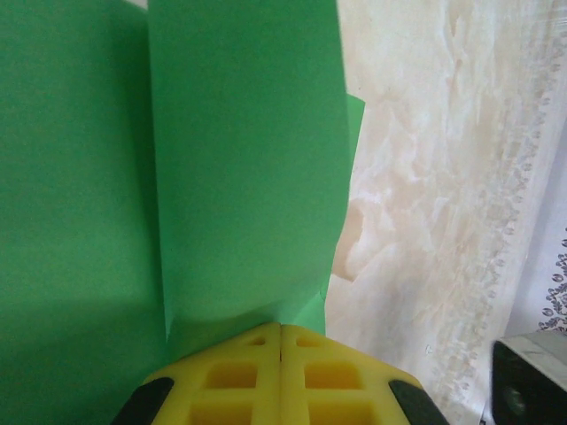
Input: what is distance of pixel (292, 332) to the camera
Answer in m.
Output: 0.085 m
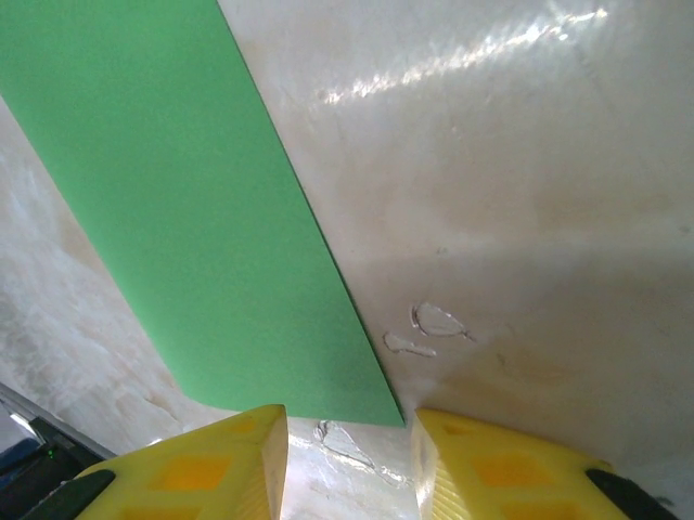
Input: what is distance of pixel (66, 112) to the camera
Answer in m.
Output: 0.111 m
